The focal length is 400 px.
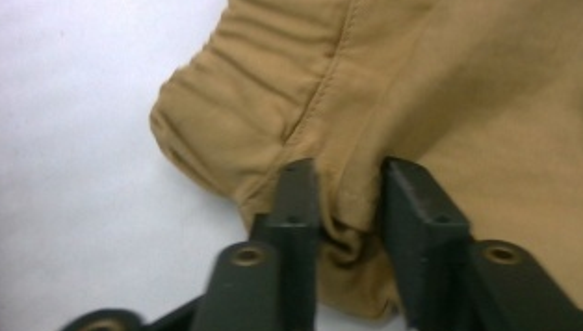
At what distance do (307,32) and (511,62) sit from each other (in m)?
0.053

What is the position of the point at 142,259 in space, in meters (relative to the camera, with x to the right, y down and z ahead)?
(-0.044, 0.028, 0.121)

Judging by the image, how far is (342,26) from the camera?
4.31 inches

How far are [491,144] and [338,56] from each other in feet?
0.147

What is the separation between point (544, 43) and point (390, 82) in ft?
0.125

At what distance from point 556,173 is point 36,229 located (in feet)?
0.487

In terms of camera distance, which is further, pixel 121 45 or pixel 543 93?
pixel 121 45

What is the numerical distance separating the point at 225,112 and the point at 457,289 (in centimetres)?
6.7

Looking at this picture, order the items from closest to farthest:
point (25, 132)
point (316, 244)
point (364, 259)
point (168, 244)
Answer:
point (316, 244) < point (364, 259) < point (168, 244) < point (25, 132)

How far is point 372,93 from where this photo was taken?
0.335ft

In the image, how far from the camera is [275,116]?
102 millimetres

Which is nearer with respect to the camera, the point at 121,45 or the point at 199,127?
the point at 199,127

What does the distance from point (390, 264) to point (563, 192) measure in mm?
48

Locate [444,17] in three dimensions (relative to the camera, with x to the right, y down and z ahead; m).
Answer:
(0.037, -0.036, 0.095)

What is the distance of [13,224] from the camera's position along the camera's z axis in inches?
5.12

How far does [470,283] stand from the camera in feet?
0.205

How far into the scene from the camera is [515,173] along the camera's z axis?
0.313ft

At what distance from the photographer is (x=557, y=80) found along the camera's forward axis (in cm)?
9.6

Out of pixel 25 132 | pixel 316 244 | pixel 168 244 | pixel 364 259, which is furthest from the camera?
pixel 25 132

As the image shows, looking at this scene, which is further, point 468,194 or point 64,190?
point 64,190

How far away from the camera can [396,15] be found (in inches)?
4.25

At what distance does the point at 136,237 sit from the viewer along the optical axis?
0.123 meters

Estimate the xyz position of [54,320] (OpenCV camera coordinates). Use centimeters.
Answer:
(-6.7, 4.4, 11.8)
